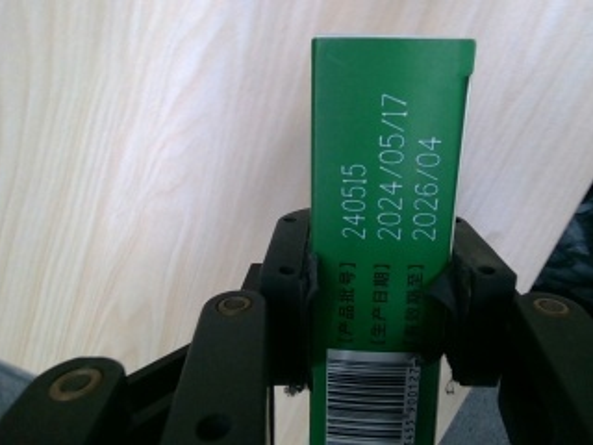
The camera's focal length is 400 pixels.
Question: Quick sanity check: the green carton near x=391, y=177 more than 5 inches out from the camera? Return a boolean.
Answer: False

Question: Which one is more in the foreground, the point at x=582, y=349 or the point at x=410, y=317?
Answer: The point at x=582, y=349.

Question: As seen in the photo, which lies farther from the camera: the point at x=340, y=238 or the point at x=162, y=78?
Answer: The point at x=162, y=78.

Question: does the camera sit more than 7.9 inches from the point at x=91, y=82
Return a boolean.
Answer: True

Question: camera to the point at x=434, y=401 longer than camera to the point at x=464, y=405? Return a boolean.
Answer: False

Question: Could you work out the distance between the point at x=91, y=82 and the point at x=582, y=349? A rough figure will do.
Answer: 12 inches.

